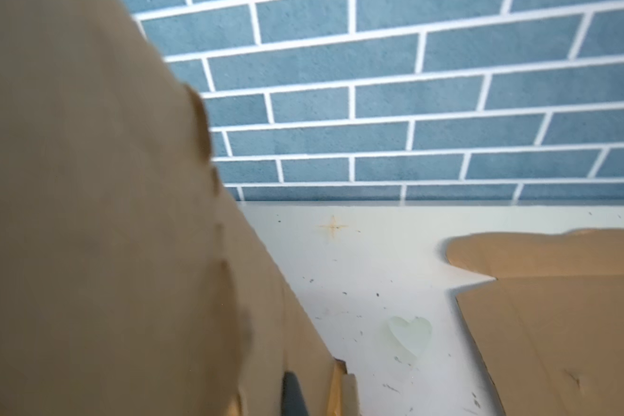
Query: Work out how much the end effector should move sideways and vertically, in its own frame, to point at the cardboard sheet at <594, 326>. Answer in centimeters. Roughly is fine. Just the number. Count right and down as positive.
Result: (25, 10)
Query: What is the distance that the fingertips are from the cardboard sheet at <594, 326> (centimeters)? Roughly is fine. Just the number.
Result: 29
